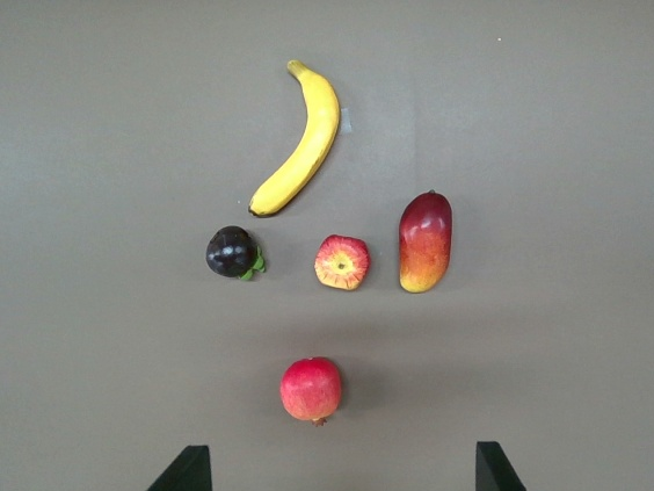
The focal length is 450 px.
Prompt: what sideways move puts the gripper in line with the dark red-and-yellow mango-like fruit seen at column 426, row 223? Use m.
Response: 0.069 right

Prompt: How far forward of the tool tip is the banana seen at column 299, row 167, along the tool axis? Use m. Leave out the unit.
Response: 0.378

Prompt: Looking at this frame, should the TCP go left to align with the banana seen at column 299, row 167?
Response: yes

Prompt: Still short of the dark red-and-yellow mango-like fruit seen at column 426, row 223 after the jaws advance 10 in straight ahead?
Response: yes

